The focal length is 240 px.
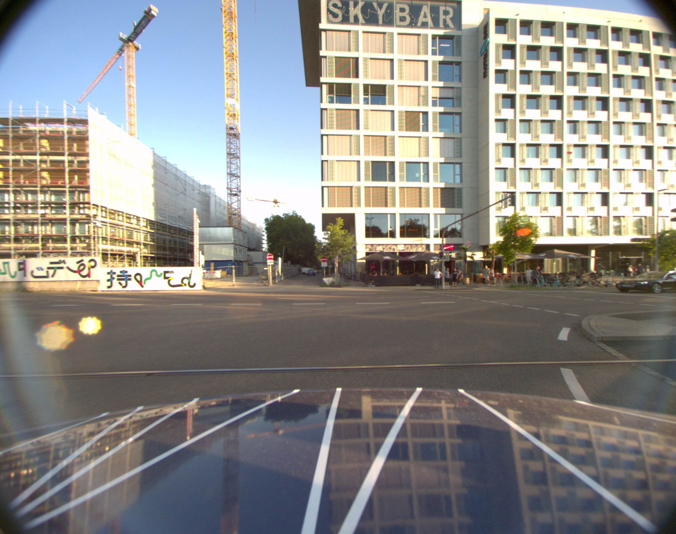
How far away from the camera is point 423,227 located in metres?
76.2

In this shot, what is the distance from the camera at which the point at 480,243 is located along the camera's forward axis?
29.0 metres

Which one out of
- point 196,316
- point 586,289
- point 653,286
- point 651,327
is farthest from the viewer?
point 586,289

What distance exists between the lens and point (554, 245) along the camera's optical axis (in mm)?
30248

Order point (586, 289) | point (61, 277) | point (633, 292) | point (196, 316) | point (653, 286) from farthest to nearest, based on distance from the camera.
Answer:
point (61, 277), point (586, 289), point (633, 292), point (653, 286), point (196, 316)

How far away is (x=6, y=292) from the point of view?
21004 millimetres

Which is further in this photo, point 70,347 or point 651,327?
point 651,327

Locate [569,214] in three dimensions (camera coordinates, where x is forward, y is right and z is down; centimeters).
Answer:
(2794, 2705, -653)

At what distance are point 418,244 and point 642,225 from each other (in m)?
27.4

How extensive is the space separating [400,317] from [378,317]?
77 cm

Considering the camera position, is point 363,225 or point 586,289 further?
point 363,225

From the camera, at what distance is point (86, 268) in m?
20.7

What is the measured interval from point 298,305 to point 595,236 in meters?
36.6

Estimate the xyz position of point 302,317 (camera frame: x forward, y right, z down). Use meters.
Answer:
(8.43, -1.32, 1.71)

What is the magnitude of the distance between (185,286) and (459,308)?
21.4 metres

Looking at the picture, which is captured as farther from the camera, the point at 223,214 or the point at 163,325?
the point at 223,214

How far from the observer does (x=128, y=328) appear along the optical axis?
709cm

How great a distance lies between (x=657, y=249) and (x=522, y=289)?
566 inches

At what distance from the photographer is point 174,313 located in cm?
975

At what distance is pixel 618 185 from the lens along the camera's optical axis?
28333 millimetres

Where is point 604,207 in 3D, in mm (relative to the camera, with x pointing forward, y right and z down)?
(28264, 31595, -7376)

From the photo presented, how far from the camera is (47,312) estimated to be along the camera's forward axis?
1028cm

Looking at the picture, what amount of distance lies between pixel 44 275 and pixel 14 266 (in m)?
3.06
